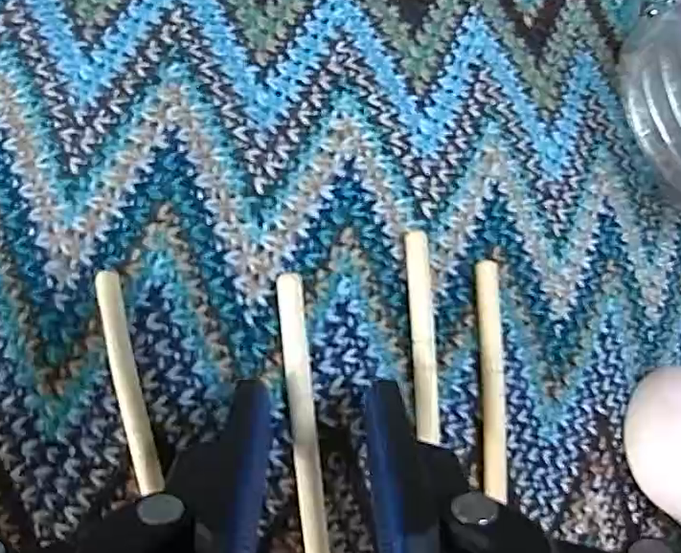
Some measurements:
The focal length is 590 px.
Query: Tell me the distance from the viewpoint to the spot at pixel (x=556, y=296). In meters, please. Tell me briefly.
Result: Estimated at 0.161 m.
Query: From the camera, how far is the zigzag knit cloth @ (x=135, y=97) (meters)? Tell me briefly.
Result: 0.130 m or so.
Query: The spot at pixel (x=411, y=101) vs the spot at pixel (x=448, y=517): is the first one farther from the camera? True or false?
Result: True.
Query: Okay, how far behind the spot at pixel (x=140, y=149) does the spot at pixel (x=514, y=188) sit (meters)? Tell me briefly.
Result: Roughly 0.032 m farther from the camera.
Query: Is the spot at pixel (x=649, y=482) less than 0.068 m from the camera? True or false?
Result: False.
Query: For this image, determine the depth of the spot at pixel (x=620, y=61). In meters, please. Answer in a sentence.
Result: The spot at pixel (x=620, y=61) sits about 0.185 m away.
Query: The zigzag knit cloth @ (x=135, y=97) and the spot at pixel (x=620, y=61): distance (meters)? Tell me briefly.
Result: Looks like 0.164 m.
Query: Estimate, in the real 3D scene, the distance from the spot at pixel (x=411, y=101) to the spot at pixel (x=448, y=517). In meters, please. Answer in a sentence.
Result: I get 0.111 m.
